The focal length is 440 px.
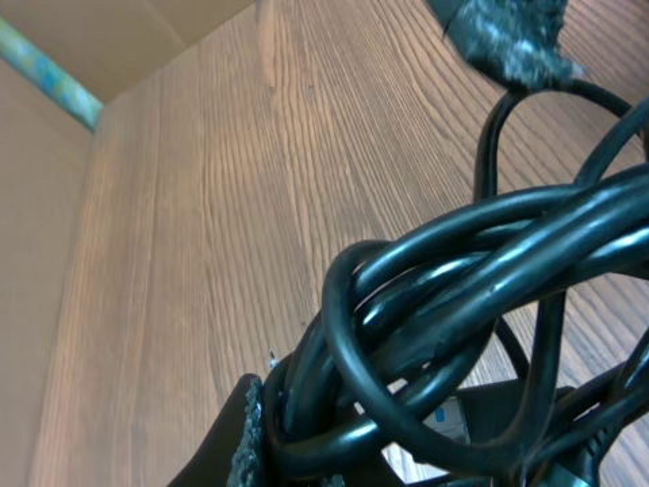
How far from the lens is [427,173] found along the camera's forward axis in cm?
41.5

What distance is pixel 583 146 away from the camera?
14.19 inches

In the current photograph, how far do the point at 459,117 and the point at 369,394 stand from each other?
410 millimetres

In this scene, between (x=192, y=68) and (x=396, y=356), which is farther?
(x=192, y=68)

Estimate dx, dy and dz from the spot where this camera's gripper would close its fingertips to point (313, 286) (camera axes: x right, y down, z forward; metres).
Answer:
(-0.005, 0.006, 0.320)

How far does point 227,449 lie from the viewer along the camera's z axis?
63mm

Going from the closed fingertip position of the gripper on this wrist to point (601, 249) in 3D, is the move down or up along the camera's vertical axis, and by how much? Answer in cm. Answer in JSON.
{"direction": "up", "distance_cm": 3.3}

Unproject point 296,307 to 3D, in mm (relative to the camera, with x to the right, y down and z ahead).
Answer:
(-27, 60, 411)

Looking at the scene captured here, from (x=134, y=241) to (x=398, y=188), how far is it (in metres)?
0.364

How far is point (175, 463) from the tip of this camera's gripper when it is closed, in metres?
0.363

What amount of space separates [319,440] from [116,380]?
0.479 meters

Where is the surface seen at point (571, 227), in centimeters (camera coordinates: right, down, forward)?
(3.8, -0.2, 6.9)

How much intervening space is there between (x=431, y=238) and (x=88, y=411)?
0.516 metres

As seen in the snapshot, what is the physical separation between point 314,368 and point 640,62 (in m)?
0.430

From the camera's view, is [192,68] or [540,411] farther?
[192,68]

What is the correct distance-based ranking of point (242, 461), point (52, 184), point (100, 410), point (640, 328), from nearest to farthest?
point (242, 461), point (640, 328), point (100, 410), point (52, 184)

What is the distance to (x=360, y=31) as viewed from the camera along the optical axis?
0.567 m

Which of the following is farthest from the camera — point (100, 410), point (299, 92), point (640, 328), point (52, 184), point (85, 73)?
point (85, 73)

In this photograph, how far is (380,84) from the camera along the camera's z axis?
1.648ft

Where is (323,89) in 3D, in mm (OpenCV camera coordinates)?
(-2, -191, 547)

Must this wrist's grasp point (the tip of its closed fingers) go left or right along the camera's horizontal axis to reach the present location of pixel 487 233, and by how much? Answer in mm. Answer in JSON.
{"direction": "right", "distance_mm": 34}

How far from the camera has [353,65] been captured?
543mm

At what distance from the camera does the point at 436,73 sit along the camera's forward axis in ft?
1.550

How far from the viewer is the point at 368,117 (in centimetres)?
48.8

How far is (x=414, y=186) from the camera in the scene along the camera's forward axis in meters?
0.417

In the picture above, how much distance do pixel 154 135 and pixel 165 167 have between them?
0.093 metres

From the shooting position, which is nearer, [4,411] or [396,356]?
[396,356]
